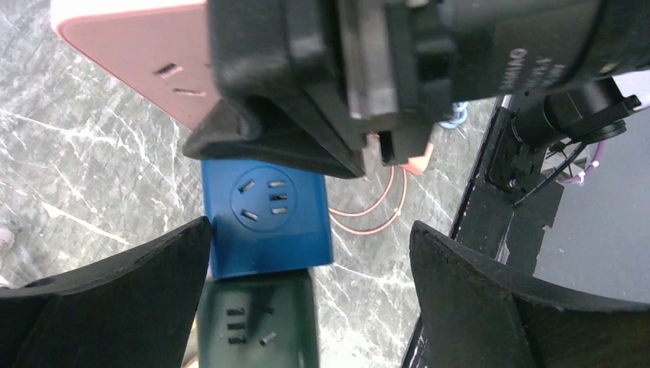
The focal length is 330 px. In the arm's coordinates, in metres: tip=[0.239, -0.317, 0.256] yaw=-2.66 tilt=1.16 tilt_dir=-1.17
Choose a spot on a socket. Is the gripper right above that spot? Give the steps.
Socket: pixel (264, 198)
Where the gripper would land: (310, 224)
Error right in the picture ≈ -0.021 m
Error up in the picture ≈ 0.011 m
Picture right, in the arm's axes = (cos(yaw), sin(yaw)) = (cos(-2.66), sin(-2.66)) = (-0.886, -0.463)
Picture up, in the arm's axes = (-sin(yaw), cos(yaw)) = (0.463, -0.886)
Move = error right × picture right + error up × picture up = -0.021 × (-0.886, -0.463) + 0.011 × (0.463, -0.886) = (0.024, 0.000) m
Goal = tip + move = (0.239, -0.317) + (0.024, 0.000) = (0.263, -0.317) m
Distance to move = √(0.024² + 0.000²) = 0.024 m
Lined up (within 0.02 m)? 0.024 ≥ 0.02, so no
